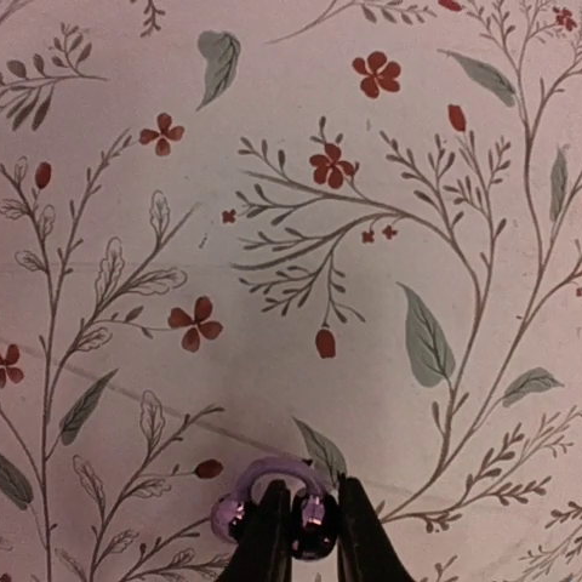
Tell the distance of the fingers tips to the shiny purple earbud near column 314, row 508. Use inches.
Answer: 0.6 inches
